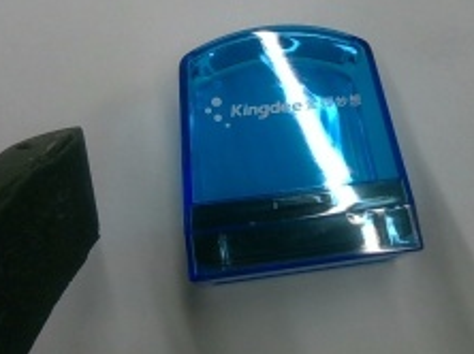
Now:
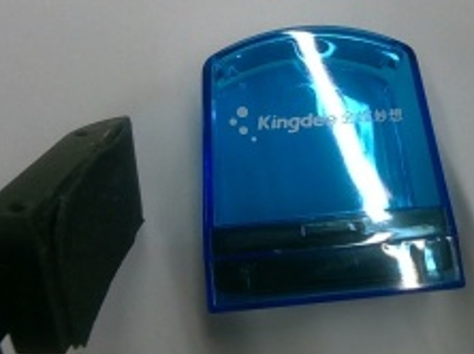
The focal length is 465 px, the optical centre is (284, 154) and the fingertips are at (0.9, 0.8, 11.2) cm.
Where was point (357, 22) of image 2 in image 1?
[320, 22]
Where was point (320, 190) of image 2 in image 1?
[287, 169]
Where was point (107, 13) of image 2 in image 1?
[89, 22]
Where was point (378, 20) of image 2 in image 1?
[340, 21]
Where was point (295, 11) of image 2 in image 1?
[264, 15]
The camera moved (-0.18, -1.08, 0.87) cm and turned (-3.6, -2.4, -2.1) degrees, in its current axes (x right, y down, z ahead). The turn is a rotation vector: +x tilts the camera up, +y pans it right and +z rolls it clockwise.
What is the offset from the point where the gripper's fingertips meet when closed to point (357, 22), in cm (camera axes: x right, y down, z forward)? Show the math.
Same point in image 1: (320, 22)
Lens distortion: small
With the camera's turn undone = (320, 22) rotated by (3.6, 2.4, 2.1) degrees = (346, -9)
Disparity in y = -9 - 22 = -31 px
Pixels from centre = -9 - 154 = -163 px
Depth = (focal length · move down - pixels from centre · move ahead) / disparity = (465 · (-1.08) - (-163) · 0.87) / (-31) = (-502.2 - (-141.81)) / (-31) = -360.39 / (-31) = 11.6 cm
Right of the camera = (x - centre x) · depth / focal length = (357 - 284) · 11.6 / 465 = 1.8 cm
Down from the camera = (y - centre y) · depth / focal length = (22 - 154) · 11.6 / 465 = -3.3 cm
Offset = (right, down, depth) - fingertips = (1.8, -3.3, 11.6) - (0.9, 0.8, 11.2) = (0.9, -4.1, 0.4) cm
Between the fingers? no
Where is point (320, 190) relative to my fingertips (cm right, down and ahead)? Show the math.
Same point in image 1: (287, 169)
Lens distortion: small
With the camera's turn undone = (287, 169) rotated by (3.6, 2.4, 2.1) degrees = (306, 140)
Disparity in y = 140 - 190 = -50 px
Pixels from centre = 140 - 154 = -14 px
Depth = (focal length · move down - pixels from centre · move ahead) / disparity = (465 · (-1.08) - (-14) · 0.87) / (-50) = (-502.2 - (-12.18)) / (-50) = -490.02 / (-50) = 9.8 cm
Right of the camera = (x - centre x) · depth / focal length = (320 - 284) · 9.8 / 465 = 0.8 cm
Down from the camera = (y - centre y) · depth / focal length = (190 - 154) · 9.8 / 465 = 0.8 cm
Offset = (right, down, depth) - fingertips = (0.8, 0.8, 9.8) - (0.9, 0.8, 11.2) = (-0.1, 0.0, -1.4) cm
Between the fingers? yes
